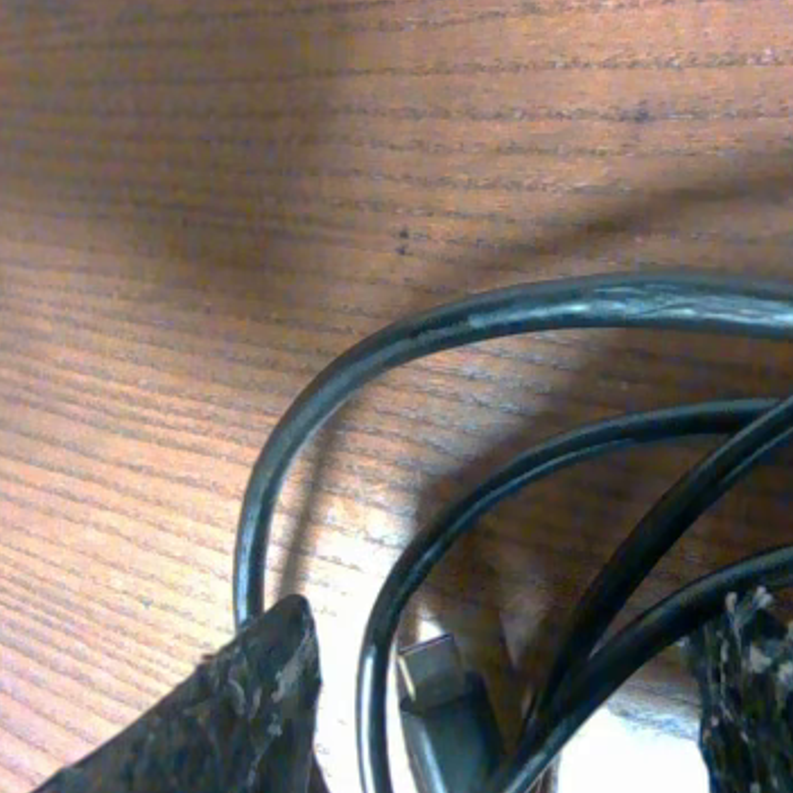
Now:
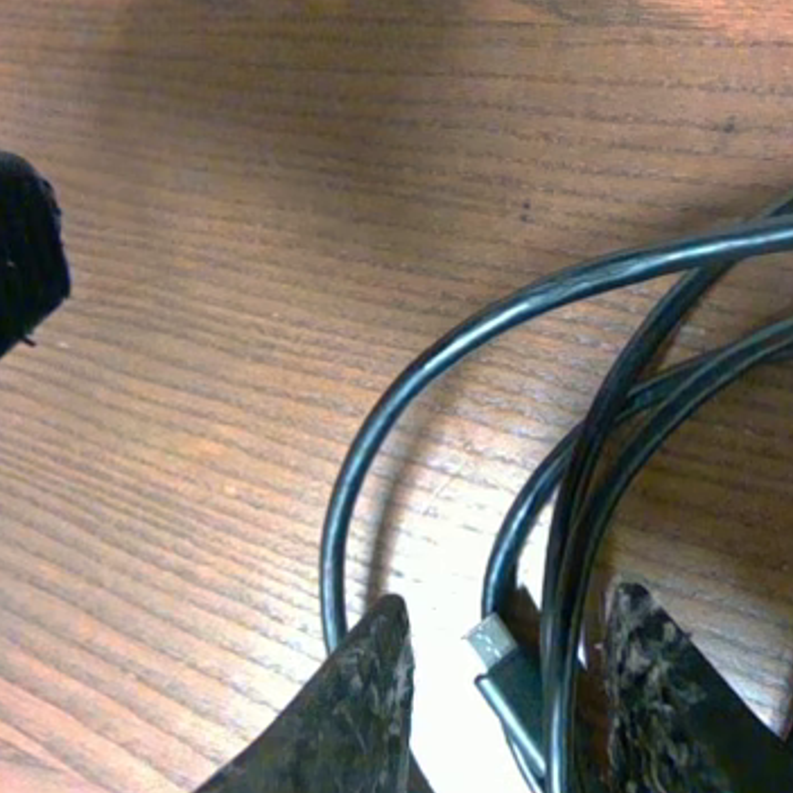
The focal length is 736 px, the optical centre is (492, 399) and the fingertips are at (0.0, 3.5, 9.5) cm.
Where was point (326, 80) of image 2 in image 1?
[170, 95]
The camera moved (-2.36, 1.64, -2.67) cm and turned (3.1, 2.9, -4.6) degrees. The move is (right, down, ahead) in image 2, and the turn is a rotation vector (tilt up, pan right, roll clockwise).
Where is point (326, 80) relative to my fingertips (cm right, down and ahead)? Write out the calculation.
Match in image 1: (170, 95)
Lens distortion: small
Corrected for the turn = (170, 95) rotated by (-3.1, -2.9, 4.6) degrees = (156, 108)
Parallax in x = 156 - 326 = -170 px
Pixels from centre = 156 - 492 = -336 px
Depth = (focal length * move right - pixels from centre * move ahead) / parallax = (736 * (-2.36) - (-336) * (-2.67)) / (-170) = (-1736.96 - 897.12) / (-170) = -2634.08 / (-170) = 15.5 cm
Right of the camera = (x - centre x) * depth / focal length = (326 - 492) * 15.5 / 736 = -3.5 cm
Down from the camera = (y - centre y) * depth / focal length = (80 - 399) * 15.5 / 736 = -6.7 cm
From the fingertips = (right, down, depth) - fingertips = (-3.5, -6.7, 15.5) - (0.0, 3.5, 9.5) = (-3.5, -10.2, 6.0) cm
Between the fingers? no
